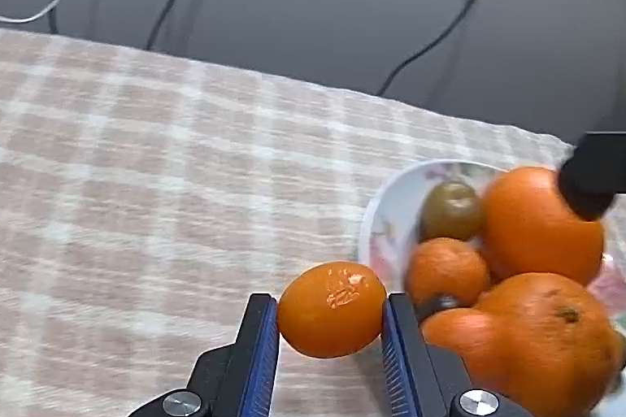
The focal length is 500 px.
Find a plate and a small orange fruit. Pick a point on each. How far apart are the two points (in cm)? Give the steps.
Plate: at (387, 236), depth: about 23.5 cm
Small orange fruit: at (328, 313), depth: about 11.5 cm
Gap across the image: about 2.7 cm
Depth gap = 23.5 - 11.5 = 12.0 cm
Total distance = sqrt(gap across the image^2 + depth gap^2) = sqrt(2.7^2 + 12.0^2) = 12.3 cm
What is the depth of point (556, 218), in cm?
22.7
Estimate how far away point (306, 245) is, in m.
0.248
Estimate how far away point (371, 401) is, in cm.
19.7
